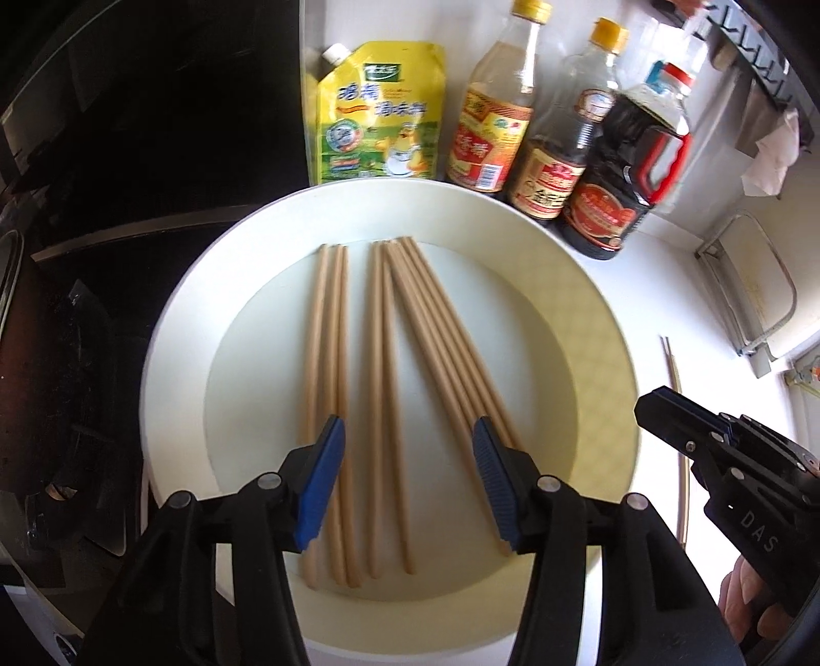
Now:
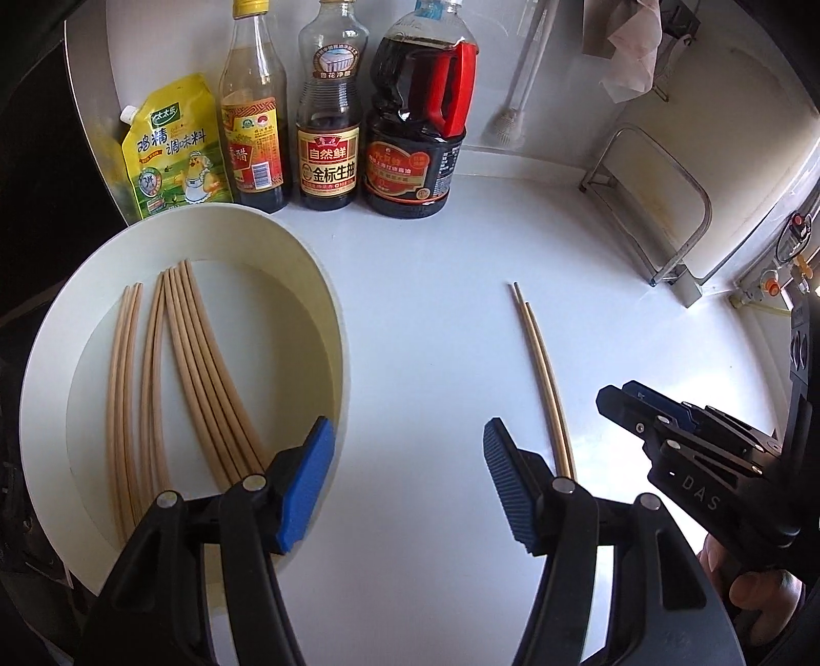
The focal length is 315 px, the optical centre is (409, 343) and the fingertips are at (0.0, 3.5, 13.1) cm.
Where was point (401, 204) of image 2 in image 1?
[594, 244]
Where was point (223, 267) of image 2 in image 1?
[458, 258]
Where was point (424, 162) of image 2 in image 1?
[629, 218]
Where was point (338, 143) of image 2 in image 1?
[569, 176]
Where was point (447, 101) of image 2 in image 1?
[663, 175]
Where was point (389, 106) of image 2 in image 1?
[613, 156]
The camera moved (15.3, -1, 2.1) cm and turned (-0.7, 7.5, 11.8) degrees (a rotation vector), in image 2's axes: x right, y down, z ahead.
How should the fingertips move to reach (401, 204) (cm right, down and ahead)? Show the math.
Match in image 1: (594, 244)
Lens distortion: too large to triangulate
Depth by eye ≈ 30.4 cm
Right of the camera ≈ -0.8 cm
Down from the camera ≈ -14.4 cm
Offset = (right, down, depth) - fingertips = (-0.8, -14.4, 30.4) - (0.0, 3.5, 13.1) = (-0.8, -17.9, 17.3) cm
Between the fingers? no
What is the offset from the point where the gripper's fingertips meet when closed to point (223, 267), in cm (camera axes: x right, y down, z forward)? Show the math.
Match in image 1: (458, 258)
Lens distortion: too large to triangulate
Depth by eye ≈ 23.2 cm
Right of the camera ≈ -16.1 cm
Down from the camera ≈ -6.5 cm
Offset = (right, down, depth) - fingertips = (-16.1, -6.5, 23.2) - (0.0, 3.5, 13.1) = (-16.1, -10.0, 10.1) cm
Between the fingers? no
